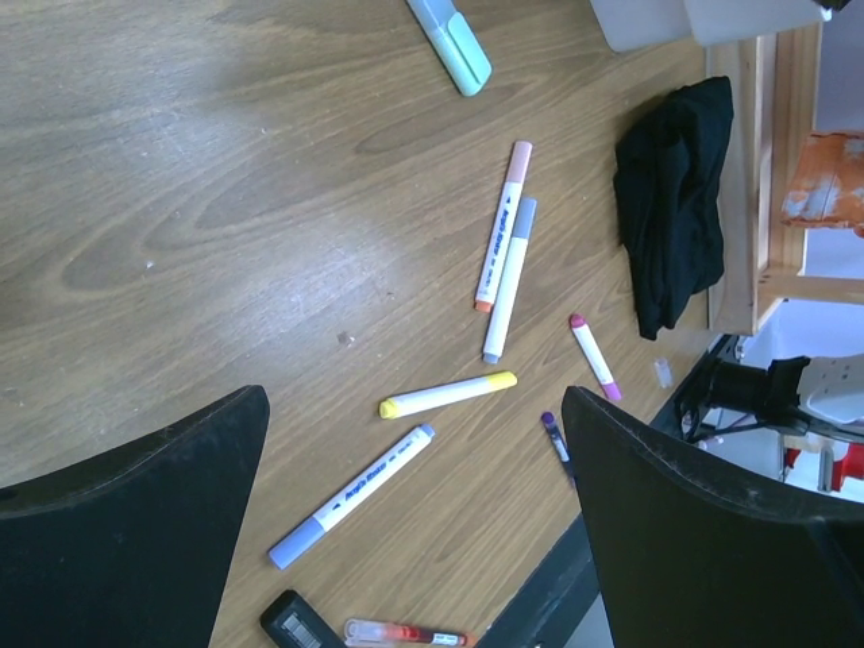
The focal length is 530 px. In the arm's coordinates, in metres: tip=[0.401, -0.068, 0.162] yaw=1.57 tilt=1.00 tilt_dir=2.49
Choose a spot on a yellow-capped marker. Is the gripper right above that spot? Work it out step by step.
Yellow-capped marker: pixel (436, 397)
Where the gripper would land: (219, 339)
Error right in the picture ≈ 0.139 m
Error up in the picture ≈ -0.053 m
Picture right, in the arm's axes = (cos(yaw), sin(yaw)) = (cos(1.57), sin(1.57)) = (0.001, 1.000)
Picture up, in the arm's axes = (-sin(yaw), cos(yaw)) = (-1.000, 0.001)
Move = error right * picture right + error up * picture up = 0.139 * (0.001, 1.000) + (-0.053) * (-1.000, 0.001) = (0.053, 0.139) m
Goal = tip + move = (0.401, -0.068) + (0.053, 0.139) = (0.454, 0.071) m
Distance to move = sqrt(0.053^2 + 0.139^2) = 0.149 m
Lined up (within 0.02 m)? 0.149 >= 0.02, so no
